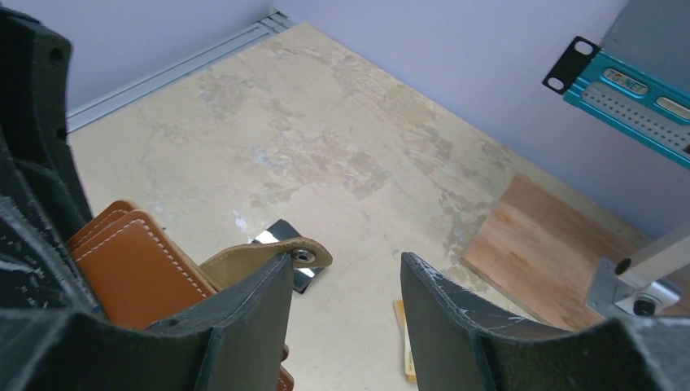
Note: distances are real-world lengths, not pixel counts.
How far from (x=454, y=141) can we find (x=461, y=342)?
0.62m

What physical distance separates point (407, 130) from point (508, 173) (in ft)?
0.64

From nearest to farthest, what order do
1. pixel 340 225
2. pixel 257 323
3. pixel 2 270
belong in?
pixel 257 323 < pixel 2 270 < pixel 340 225

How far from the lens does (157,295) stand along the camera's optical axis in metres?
0.14

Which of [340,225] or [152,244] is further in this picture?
[340,225]

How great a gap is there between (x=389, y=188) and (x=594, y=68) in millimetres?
334

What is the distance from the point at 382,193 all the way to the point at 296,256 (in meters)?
0.42

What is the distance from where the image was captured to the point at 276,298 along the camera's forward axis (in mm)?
109

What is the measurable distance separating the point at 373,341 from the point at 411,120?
0.41m

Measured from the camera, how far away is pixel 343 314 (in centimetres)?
43.8

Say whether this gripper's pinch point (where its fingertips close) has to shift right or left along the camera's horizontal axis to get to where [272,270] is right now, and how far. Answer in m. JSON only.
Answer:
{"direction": "left", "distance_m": 0.024}

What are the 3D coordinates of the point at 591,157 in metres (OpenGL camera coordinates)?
(0.404, 0.072, -0.588)

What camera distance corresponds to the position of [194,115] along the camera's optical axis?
57.9cm

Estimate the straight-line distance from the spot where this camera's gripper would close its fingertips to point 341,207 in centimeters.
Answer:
37.9

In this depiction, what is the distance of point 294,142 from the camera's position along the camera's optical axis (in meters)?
0.58

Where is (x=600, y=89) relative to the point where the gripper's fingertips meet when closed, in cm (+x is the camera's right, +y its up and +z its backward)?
(19.2, 11.1, -11.9)

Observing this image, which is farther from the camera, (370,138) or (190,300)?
(370,138)

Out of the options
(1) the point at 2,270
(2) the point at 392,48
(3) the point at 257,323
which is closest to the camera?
(3) the point at 257,323

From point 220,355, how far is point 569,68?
1.043ft

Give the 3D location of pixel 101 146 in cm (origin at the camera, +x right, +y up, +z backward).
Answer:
(-36.9, 8.0, -51.5)

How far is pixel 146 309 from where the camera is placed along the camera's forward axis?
0.465 feet

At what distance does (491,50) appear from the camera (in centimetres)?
58.3

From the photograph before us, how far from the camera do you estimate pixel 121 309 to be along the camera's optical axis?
0.14 m

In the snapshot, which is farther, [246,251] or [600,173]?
[600,173]

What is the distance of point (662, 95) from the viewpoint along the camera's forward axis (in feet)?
0.81

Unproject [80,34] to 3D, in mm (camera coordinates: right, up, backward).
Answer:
(-417, 254, -535)

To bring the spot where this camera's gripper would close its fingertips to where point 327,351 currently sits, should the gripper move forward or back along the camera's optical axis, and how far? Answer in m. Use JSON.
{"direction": "forward", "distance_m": 0.263}
